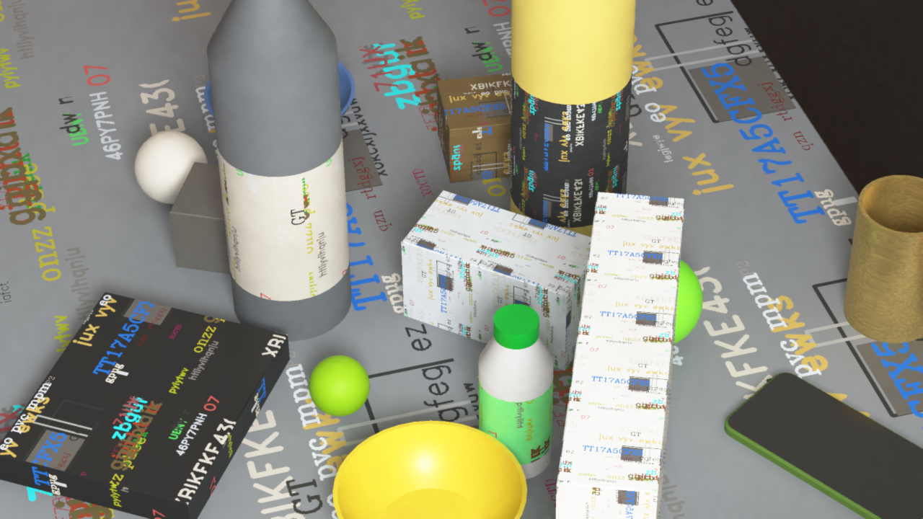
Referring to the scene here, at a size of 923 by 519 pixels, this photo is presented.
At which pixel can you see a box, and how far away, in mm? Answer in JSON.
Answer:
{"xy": [623, 362], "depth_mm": 1319}

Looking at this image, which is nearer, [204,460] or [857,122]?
[204,460]

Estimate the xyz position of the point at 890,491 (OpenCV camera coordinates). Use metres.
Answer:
(0.289, 0.156, 1.484)

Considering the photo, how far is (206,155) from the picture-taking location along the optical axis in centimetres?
177.8

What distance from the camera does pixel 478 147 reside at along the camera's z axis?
172.8 cm

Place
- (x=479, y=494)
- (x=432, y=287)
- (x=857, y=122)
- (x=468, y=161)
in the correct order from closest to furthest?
1. (x=479, y=494)
2. (x=432, y=287)
3. (x=468, y=161)
4. (x=857, y=122)

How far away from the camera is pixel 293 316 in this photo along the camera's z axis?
5.239ft

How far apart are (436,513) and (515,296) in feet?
0.575

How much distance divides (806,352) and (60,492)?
1.770ft

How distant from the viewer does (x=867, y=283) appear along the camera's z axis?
1581 millimetres

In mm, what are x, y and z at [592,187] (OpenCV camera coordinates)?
(96, -53, 1622)

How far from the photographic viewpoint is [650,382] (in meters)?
1.306

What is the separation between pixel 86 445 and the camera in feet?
4.918

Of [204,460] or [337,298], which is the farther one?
[337,298]

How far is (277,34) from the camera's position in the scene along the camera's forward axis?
1452 mm

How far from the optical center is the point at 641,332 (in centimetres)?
133.8

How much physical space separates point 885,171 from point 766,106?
0.476 metres

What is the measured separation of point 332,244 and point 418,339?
100 mm
